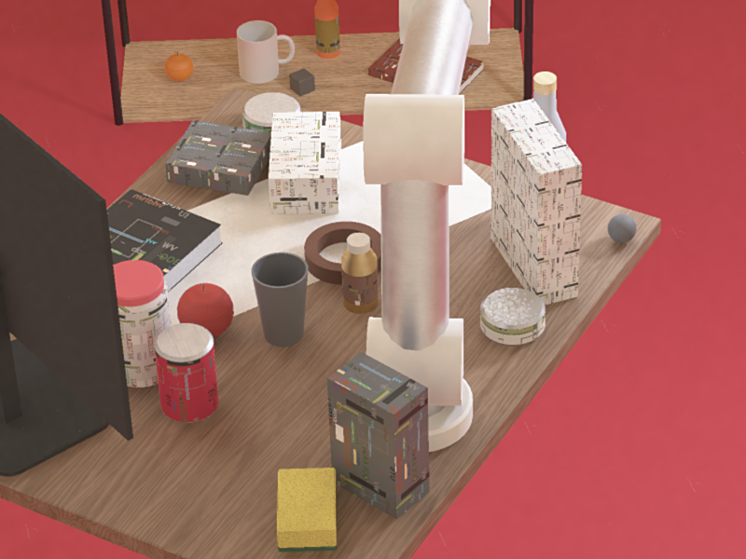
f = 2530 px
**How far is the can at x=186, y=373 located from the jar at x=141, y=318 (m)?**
0.10m

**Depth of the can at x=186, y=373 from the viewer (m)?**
3.15m

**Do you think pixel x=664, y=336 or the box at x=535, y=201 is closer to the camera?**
the box at x=535, y=201

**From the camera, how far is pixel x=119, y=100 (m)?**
5.25m

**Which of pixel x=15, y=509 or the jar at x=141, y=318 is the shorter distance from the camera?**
the jar at x=141, y=318

